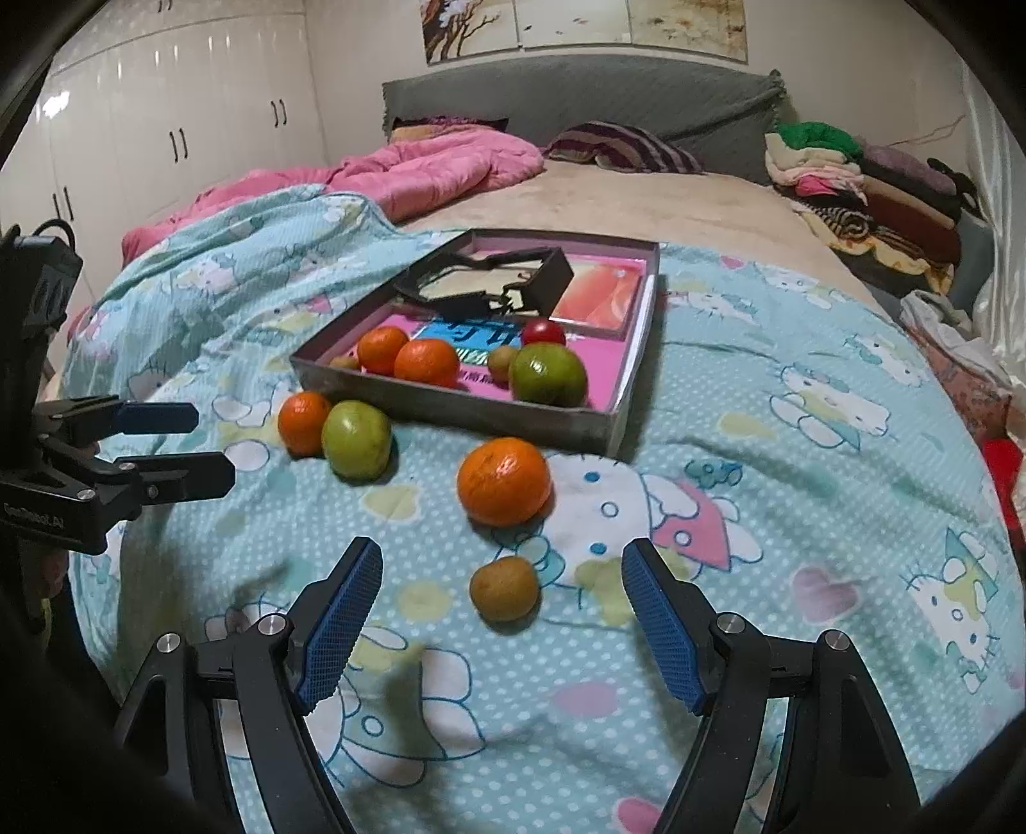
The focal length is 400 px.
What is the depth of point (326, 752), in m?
0.102
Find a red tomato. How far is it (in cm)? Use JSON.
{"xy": [543, 328], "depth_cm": 25.3}
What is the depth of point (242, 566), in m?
0.160
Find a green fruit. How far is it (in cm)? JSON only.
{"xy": [358, 432], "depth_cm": 20.0}
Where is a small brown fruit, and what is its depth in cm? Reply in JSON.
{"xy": [504, 589], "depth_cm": 14.2}
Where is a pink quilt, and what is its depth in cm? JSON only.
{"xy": [411, 178], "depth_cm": 65.6}
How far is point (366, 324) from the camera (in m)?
0.317
